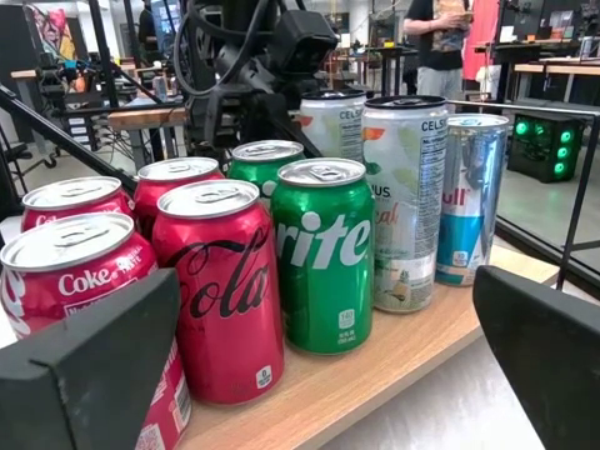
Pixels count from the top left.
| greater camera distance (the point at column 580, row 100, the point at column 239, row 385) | The point at column 580, row 100. |
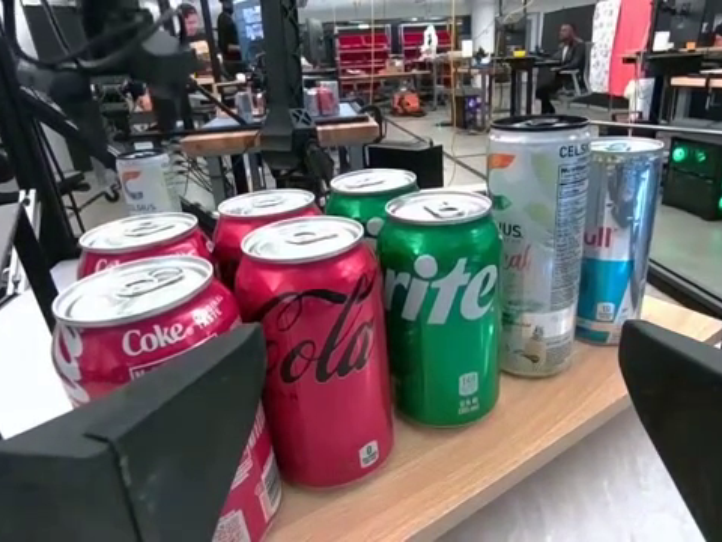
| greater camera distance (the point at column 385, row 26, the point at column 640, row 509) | The point at column 385, row 26. |
